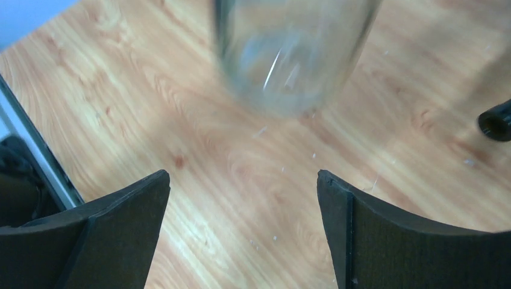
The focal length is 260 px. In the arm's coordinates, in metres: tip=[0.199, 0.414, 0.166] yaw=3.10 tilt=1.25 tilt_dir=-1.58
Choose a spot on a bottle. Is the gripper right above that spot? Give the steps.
Bottle: at (290, 41)
Where the gripper would land: (259, 211)
Offset right in the image ≈ 0.044 m
Offset up in the image ≈ 0.230 m
Image right, in the arm's axes = (cos(yaw), sin(yaw)) = (cos(3.10), sin(3.10)) = (-0.999, 0.042)
Image up, in the arm's axes = (-sin(yaw), cos(yaw)) = (-0.042, -0.999)
Move = offset right · image right + offset up · image up = 0.044 · (-0.999, 0.042) + 0.230 · (-0.042, -0.999) = (-0.054, -0.228) m
Goal = tip + move = (0.199, 0.414) + (-0.054, -0.228) = (0.145, 0.186) m
Distance to move = √((-0.054)² + (-0.228)²) = 0.234 m
Lined up (within 0.02 m)? 0.234 ≥ 0.02, so no
